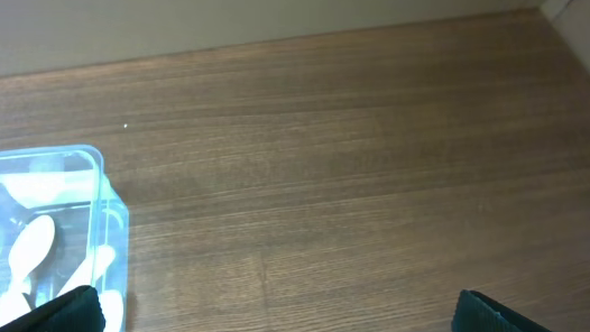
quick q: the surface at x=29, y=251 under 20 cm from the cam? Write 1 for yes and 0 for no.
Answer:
0
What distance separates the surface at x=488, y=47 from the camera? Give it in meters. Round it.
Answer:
0.53 m
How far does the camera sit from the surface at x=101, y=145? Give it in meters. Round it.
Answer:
0.41 m
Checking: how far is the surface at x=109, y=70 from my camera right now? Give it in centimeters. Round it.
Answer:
46 cm
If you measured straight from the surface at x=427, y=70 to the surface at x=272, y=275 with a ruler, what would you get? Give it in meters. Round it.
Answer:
0.34 m
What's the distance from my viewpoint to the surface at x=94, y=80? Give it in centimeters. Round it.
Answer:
45 cm
